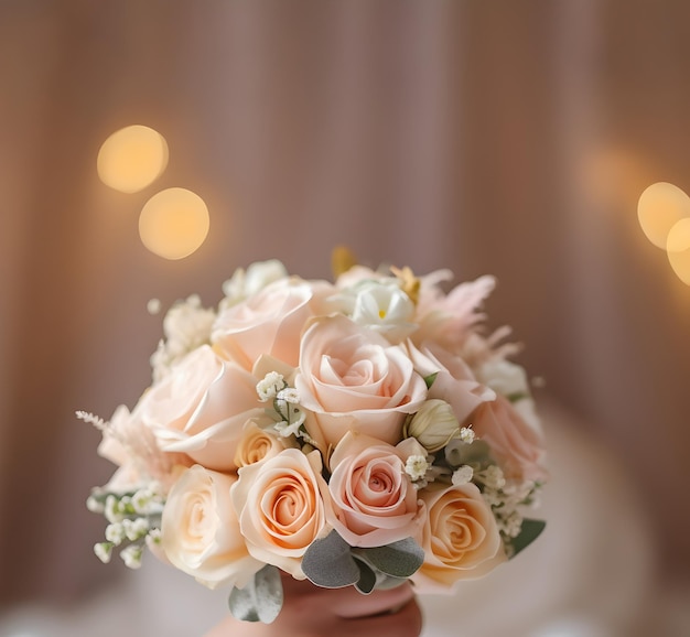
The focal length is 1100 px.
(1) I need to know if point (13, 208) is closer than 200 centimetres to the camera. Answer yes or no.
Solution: yes
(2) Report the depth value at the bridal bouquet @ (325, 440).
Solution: approx. 57.3 centimetres
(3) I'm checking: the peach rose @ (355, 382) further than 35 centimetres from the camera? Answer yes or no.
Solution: yes
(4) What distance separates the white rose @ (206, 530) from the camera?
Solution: approx. 57.2 centimetres
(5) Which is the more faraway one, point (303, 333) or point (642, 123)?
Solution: point (642, 123)
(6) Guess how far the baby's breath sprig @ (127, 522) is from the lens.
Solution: approx. 59.8 centimetres
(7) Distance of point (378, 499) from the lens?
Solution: approx. 54.8 centimetres
